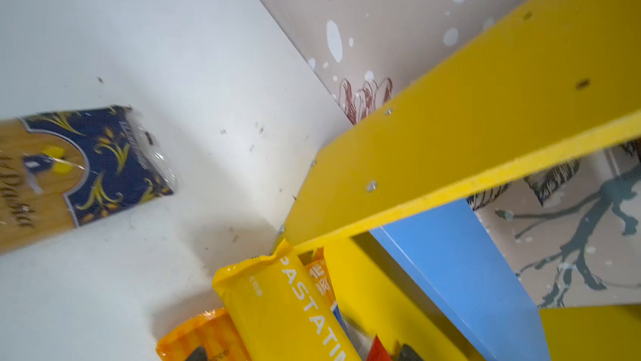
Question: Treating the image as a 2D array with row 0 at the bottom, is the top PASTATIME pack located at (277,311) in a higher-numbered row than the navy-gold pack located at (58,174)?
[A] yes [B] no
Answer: [B]

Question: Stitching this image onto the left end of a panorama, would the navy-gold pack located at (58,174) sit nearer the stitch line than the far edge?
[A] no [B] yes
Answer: [A]

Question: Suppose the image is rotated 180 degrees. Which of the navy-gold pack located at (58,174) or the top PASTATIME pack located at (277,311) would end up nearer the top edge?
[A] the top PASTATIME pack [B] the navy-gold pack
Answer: [A]

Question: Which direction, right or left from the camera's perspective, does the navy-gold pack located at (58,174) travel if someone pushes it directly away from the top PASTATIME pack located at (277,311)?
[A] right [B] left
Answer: [B]

